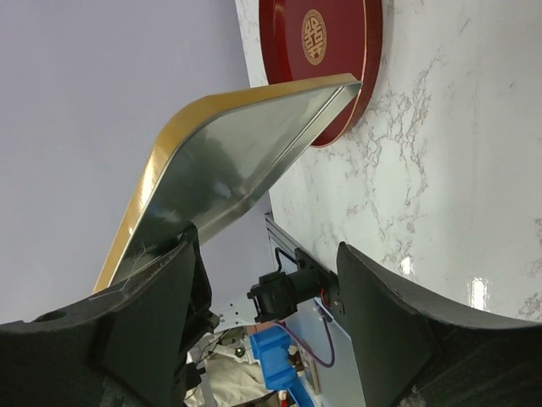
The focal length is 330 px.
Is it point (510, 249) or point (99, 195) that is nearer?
point (510, 249)

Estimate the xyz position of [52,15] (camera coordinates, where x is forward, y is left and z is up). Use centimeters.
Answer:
(66.4, 44.4, 38.0)

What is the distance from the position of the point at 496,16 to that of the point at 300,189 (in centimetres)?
45.3

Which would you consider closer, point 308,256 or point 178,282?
point 178,282

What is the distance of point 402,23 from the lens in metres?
0.32

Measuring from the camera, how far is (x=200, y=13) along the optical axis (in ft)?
2.50

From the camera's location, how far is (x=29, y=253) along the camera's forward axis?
76.2 cm

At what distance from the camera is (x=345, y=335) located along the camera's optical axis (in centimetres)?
64.6

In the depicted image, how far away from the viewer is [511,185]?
0.26 meters

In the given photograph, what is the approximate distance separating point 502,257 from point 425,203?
0.09m

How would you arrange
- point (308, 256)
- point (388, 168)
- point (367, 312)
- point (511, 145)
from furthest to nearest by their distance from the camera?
1. point (308, 256)
2. point (388, 168)
3. point (511, 145)
4. point (367, 312)

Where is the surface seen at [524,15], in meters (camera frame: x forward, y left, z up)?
(0.224, -0.172, 0.127)

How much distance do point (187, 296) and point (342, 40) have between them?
38.2cm

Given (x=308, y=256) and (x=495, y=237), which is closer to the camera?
(x=495, y=237)

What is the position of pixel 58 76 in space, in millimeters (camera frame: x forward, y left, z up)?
(694, 452, 270)

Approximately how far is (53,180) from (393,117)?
732 mm

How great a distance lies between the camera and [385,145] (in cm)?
39.3

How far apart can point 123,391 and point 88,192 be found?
80.6 centimetres

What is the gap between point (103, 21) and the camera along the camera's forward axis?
69.7 cm

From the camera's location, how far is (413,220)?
0.38 metres

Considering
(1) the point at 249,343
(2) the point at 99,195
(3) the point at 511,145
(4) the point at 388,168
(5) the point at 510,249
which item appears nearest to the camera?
(3) the point at 511,145

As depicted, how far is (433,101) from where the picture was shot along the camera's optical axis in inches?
12.26

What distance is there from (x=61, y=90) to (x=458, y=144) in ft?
2.50
